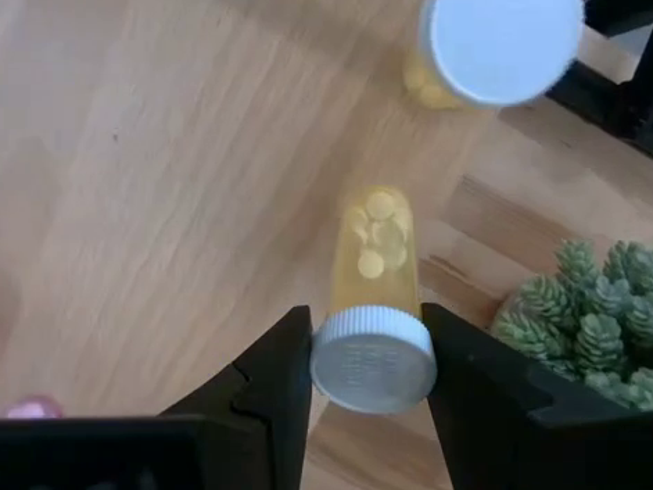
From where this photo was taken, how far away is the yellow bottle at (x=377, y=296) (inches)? 4.0 inches from the camera.
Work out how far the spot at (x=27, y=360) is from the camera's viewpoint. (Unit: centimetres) Roughly 16.8 centimetres from the viewpoint.
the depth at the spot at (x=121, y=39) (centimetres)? Estimated at 14.2 centimetres.
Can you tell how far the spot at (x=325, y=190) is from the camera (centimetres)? 15.3 centimetres from the camera.
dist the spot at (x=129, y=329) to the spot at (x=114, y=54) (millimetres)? My estimate is 96 millimetres.
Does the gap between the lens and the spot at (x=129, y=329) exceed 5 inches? yep
